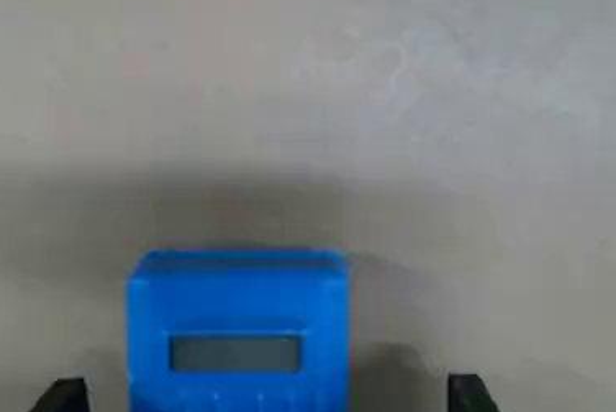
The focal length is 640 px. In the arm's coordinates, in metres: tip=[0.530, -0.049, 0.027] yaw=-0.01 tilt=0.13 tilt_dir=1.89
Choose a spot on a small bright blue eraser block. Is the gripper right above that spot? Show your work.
Small bright blue eraser block: at (240, 375)
Where the gripper would land: (273, 382)
Gap right in the image ≈ -0.007 m
Gap up in the image ≈ 0.006 m
Image right, in the arm's axes = (cos(yaw), sin(yaw)) = (cos(-0.01), sin(-0.01)) = (1.000, -0.010)
Image up, in the arm's axes = (-sin(yaw), cos(yaw)) = (0.010, 1.000)
Move = gap right × image right + gap up × image up = -0.007 × (1.000, -0.010) + 0.006 × (0.010, 1.000) = (-0.007, 0.006) m
Target = tip + move = (0.530, -0.049) + (-0.007, 0.006) = (0.523, -0.043) m
Distance to move = √((-0.007)² + 0.006²) = 0.009 m
Lined up (within 0.02 m)? 0.009 < 0.02, so yes
